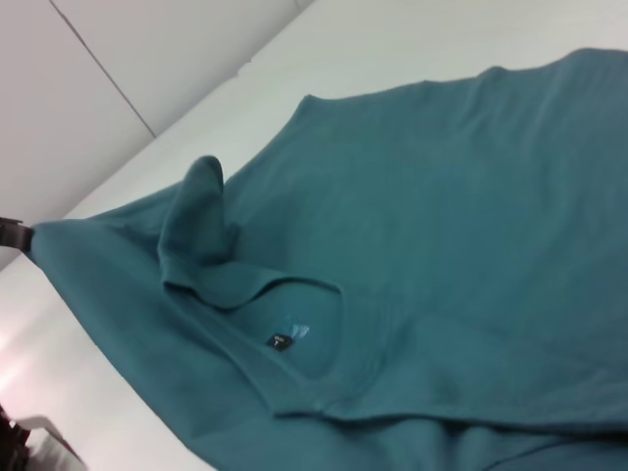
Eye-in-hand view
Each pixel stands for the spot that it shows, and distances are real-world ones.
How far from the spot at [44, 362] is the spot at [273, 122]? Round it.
About 0.39 m.
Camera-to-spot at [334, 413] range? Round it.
About 0.34 m.
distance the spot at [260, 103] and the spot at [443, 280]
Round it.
About 0.56 m.
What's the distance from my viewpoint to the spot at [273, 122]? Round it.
About 0.78 m.
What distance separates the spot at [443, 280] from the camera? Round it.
About 0.39 m.
